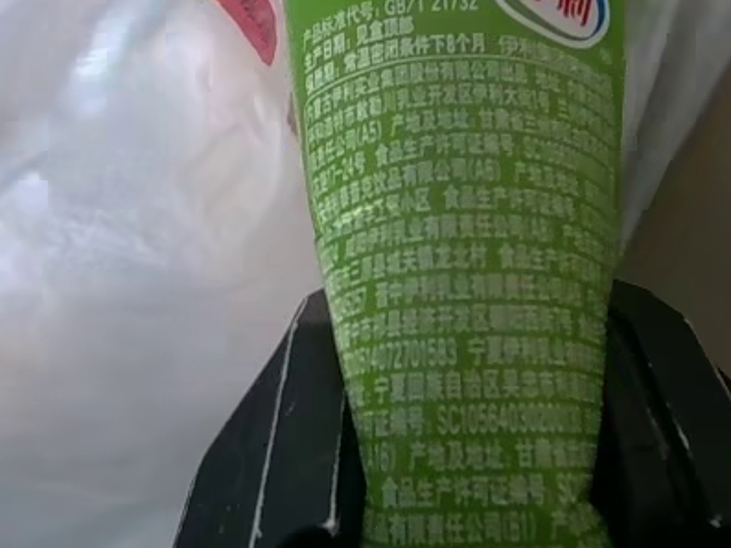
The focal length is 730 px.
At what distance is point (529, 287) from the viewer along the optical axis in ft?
0.203

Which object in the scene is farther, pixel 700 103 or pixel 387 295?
pixel 700 103

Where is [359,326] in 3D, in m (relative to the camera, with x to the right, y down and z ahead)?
(0.000, 0.005, 0.065)

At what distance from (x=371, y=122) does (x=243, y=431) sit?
0.100ft

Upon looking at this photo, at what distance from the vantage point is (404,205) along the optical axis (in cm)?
6.5

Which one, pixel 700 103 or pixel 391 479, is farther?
pixel 700 103

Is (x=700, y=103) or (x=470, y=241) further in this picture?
(x=700, y=103)

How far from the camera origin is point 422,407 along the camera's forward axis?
0.201ft

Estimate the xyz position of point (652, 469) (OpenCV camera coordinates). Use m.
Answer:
(0.024, 0.016, 0.060)

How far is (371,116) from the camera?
0.069 metres

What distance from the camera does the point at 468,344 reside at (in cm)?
6.0

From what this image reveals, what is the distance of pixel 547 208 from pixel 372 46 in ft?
0.076

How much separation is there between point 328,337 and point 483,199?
0.068 feet

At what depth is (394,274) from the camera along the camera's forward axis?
0.063 meters

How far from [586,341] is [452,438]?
15 millimetres

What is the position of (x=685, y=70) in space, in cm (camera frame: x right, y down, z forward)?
(4.1, -2.6, 9.1)

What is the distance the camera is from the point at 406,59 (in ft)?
0.224

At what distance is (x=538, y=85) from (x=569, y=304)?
0.020 meters

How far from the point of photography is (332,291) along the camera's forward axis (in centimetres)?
6.9

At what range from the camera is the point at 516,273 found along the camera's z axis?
0.203ft
